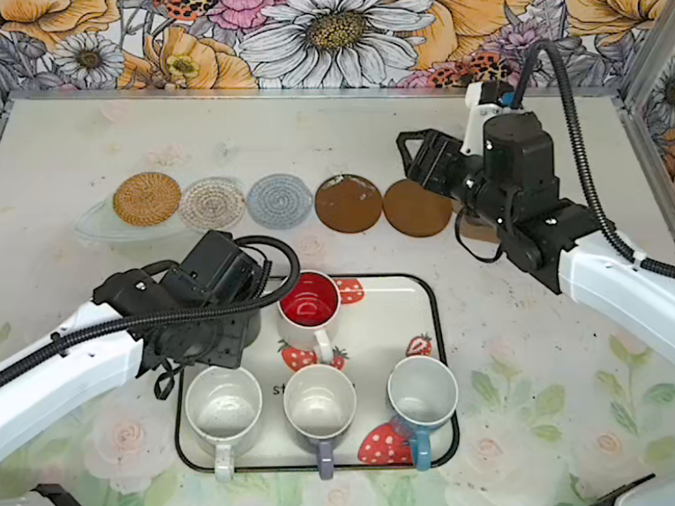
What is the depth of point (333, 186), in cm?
110.1
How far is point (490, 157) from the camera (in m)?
0.681
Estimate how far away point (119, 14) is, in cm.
116.0
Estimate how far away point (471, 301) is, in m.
0.975
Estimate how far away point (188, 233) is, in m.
1.049
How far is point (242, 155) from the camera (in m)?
1.160
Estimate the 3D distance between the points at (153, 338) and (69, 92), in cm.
84.7
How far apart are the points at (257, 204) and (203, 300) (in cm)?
45.3
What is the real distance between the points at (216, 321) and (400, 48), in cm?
68.0
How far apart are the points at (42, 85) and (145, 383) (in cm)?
64.9
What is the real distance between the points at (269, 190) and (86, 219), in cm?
29.9
